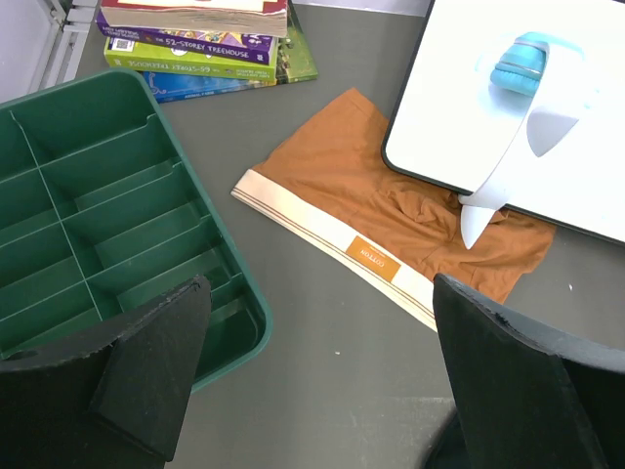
Prompt: So is the teal headphones near (520, 67) left of the fingers, or right of them?
Response: right

Prompt: Tell me whether the mustard-tan briefs near (372, 187) is left or right of the end effector.
Response: right

Prompt: Could you estimate how far the whiteboard near (469, 87) is from the fingertips of the gripper, in inches?
Response: roughly 14.9 inches

Prompt: How far is the teal headphones near (520, 67) in front of your fingers, counting only the gripper's forward direction, in inches?
Response: roughly 10.9 inches

Prompt: How far in front of the tool tip does the mustard-tan briefs near (372, 187) sit along the gripper's pointing direction, ignoring sideways offset, in inches?
Response: roughly 9.3 inches

